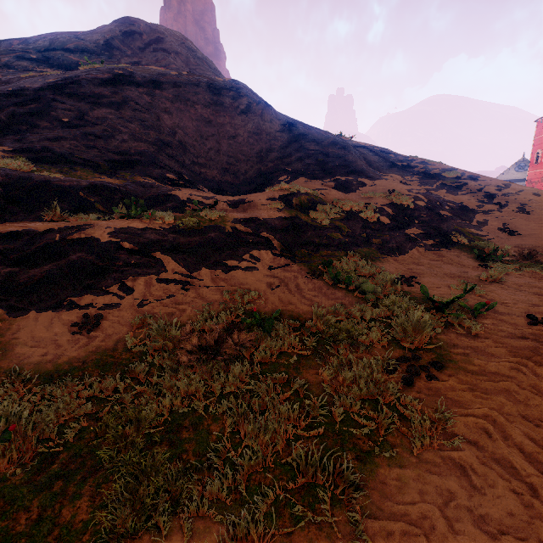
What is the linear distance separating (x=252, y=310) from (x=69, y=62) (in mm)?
28071

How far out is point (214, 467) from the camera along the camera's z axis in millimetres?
2246

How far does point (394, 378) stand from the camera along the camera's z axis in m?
3.25

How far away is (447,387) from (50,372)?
482 centimetres

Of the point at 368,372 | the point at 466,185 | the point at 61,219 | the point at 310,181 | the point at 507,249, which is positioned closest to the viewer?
the point at 368,372

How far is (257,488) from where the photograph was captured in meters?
2.04

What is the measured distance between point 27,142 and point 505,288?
15.3 m

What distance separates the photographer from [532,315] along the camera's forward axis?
4.74 m

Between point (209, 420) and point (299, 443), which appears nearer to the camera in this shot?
point (299, 443)

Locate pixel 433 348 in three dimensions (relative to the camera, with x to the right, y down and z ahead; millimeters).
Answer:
(2333, 1103, 3898)

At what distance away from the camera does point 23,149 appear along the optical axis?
9.10m

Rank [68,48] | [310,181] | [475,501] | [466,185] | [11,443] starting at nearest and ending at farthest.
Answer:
1. [475,501]
2. [11,443]
3. [310,181]
4. [466,185]
5. [68,48]

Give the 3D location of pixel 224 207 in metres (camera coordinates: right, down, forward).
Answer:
(-1.70, -2.32, 9.82)

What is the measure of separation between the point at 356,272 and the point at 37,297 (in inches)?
267

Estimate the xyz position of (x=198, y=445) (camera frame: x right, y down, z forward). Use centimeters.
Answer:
(-65, 156, 244)

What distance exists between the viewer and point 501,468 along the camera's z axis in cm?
216

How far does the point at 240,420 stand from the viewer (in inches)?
98.9

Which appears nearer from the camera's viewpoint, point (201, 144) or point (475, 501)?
point (475, 501)

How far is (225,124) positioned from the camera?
15695mm

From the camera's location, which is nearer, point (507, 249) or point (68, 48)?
point (507, 249)

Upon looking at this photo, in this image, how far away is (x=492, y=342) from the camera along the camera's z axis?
3998 mm

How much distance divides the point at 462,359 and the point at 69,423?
4.64m

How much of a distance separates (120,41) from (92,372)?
32722mm
